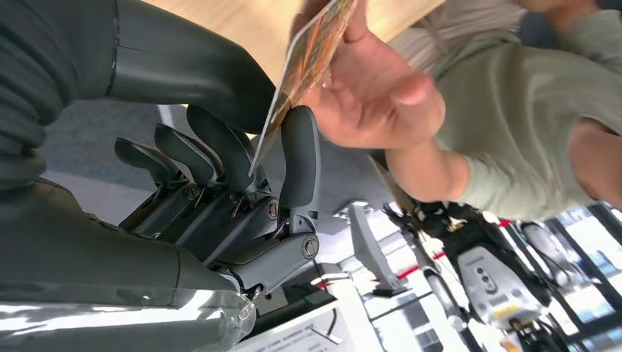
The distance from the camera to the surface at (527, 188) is 482 mm.
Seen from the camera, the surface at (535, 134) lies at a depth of 482 mm.
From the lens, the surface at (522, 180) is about 482 mm away.
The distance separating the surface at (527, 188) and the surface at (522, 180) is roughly 14 mm.
